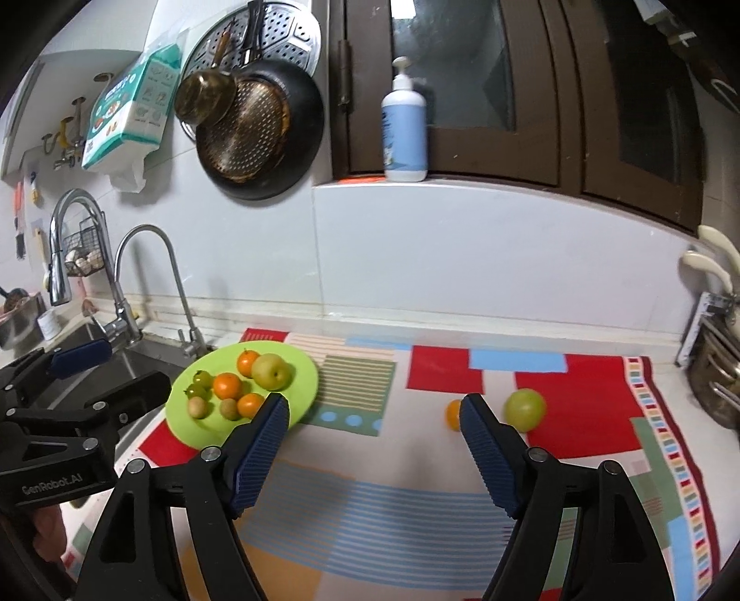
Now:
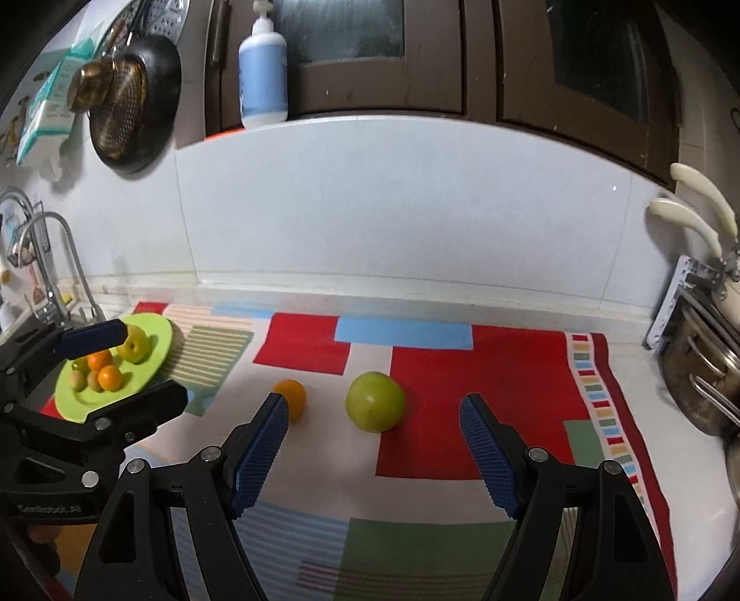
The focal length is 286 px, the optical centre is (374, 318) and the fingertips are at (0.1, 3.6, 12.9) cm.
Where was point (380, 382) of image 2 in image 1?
[529, 396]
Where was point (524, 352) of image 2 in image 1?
[599, 372]
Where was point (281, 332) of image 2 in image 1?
[422, 361]
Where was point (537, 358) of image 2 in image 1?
[607, 376]
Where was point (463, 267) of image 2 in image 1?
[558, 310]
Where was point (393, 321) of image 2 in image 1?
[511, 352]
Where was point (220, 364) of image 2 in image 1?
[373, 391]
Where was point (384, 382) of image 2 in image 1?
[532, 396]
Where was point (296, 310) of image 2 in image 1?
[431, 343]
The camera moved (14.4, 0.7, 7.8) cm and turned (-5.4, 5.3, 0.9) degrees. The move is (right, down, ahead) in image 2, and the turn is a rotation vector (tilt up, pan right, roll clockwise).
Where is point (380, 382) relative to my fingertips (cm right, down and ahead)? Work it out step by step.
Match in image 1: (529, 396)
Lens distortion: too large to triangulate
Estimated depth ≈ 21.5 cm
Right of the camera = (x − centre x) × depth / focal length = (380 − 374) × 21.5 / 286 = 0.5 cm
Down from the camera = (y − centre y) × depth / focal length = (382 − 318) × 21.5 / 286 = 4.8 cm
Offset = (right, down, depth) − fingertips = (0.5, 4.8, 21.5) − (0.1, 3.6, 12.9) = (0.4, 1.2, 8.6) cm
Is that point where the fingertips would close? no
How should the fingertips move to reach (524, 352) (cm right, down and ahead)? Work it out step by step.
Match in image 1: (599, 372)
Lens distortion: too large to triangulate
Estimated depth ≈ 29.1 cm
Right of the camera ≈ 17.1 cm
Down from the camera ≈ 3.9 cm
Offset = (right, down, depth) − fingertips = (17.1, 3.9, 29.1) − (0.1, 3.6, 12.9) = (17.0, 0.3, 16.2) cm
Is that point where the fingertips would close? no
